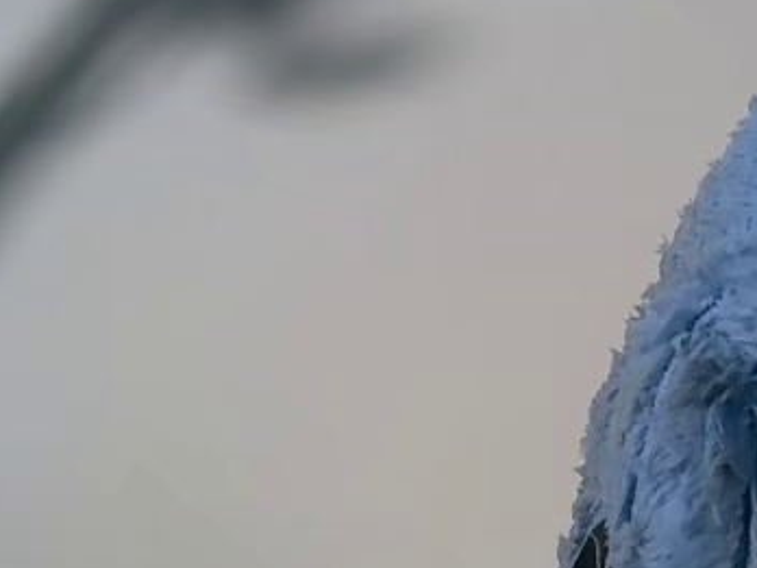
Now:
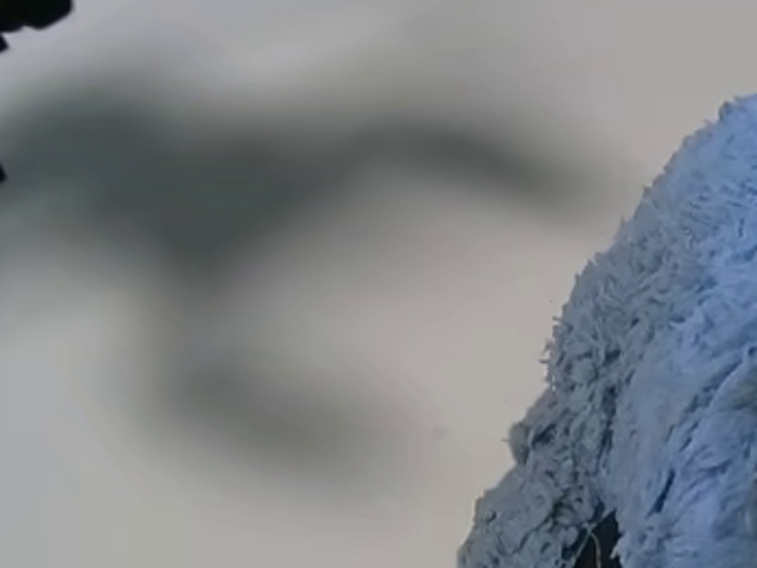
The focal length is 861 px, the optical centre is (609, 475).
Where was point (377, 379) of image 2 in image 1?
[427, 1]
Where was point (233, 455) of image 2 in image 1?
[345, 80]
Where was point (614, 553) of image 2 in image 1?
on the gripper
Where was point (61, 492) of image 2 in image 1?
[238, 150]
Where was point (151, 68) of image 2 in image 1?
out of view
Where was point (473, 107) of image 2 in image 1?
out of view
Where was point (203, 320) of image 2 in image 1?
[294, 26]
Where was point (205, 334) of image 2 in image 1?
[298, 32]
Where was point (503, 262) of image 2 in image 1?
out of view
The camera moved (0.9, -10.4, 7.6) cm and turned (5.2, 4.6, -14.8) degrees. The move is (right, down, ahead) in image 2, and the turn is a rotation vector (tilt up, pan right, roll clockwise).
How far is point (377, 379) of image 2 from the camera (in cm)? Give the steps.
In image 1: (427, 1)
Lens distortion: small
Without the rotation = (427, 1) rotated by (-5.2, -4.6, 14.8) degrees = (479, 54)
Disparity in y = 54 - 379 = -325 px
Pixels from centre = 54 - 475 = -421 px
Depth = (focal length * move down - pixels from centre * move ahead) / disparity = (861 * (-10.4) - (-421) * 7.6) / (-325) = (-8954.4 - (-3199.6)) / (-325) = -5754.8 / (-325) = 17.7 cm
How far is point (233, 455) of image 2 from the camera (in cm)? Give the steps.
In image 1: (345, 80)
Lens distortion: small
Without the rotation = (345, 80) rotated by (-5.2, -4.6, 14.8) degrees = (380, 101)
Disparity in y = 101 - 455 = -354 px
Pixels from centre = 101 - 475 = -374 px
Depth = (focal length * move down - pixels from centre * move ahead) / disparity = (861 * (-10.4) - (-374) * 7.6) / (-354) = (-8954.4 - (-2842.4)) / (-354) = -6112 / (-354) = 17.3 cm
